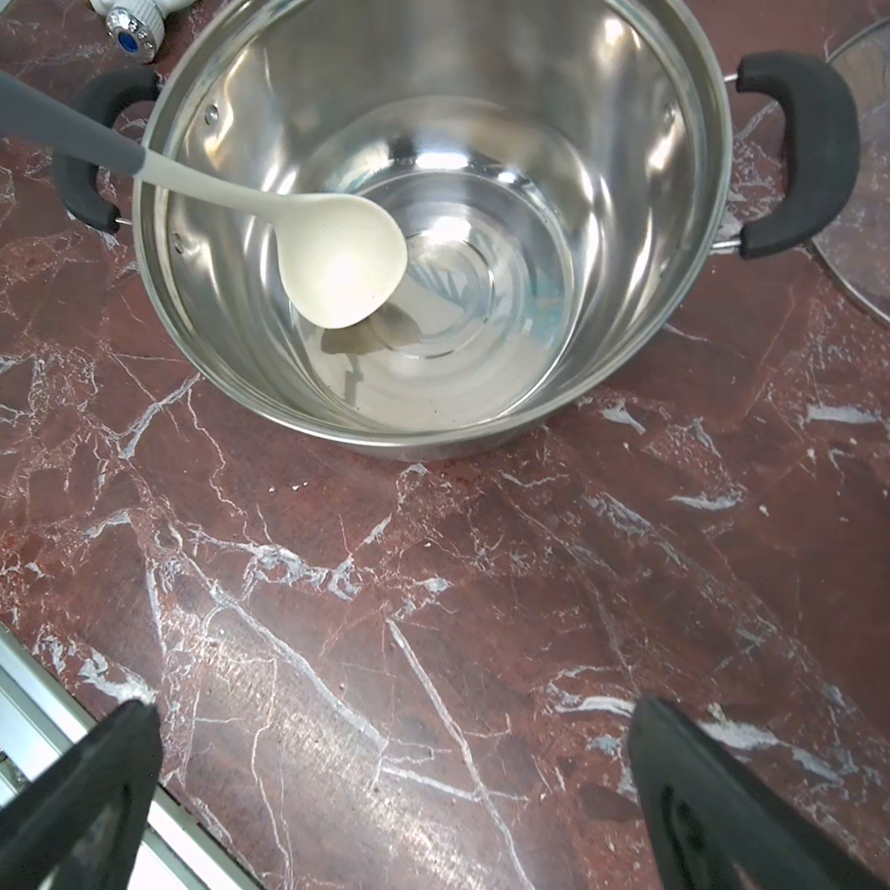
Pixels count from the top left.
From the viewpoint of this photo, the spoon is 0.289 m away.
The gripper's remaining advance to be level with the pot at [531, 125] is 0.276 m.
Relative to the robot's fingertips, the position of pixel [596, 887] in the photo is lower.
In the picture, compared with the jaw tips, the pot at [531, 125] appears higher.
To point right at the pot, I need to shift 0.081 m to the right and 0.110 m up.
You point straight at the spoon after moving 0.031 m to the left and 0.056 m up.
